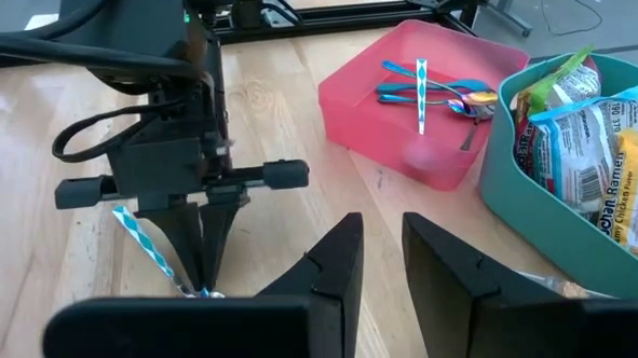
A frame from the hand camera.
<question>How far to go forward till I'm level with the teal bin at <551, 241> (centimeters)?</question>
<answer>17 centimeters.</answer>
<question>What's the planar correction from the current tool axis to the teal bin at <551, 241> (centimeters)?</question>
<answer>17 centimeters right; 11 centimeters down.</answer>
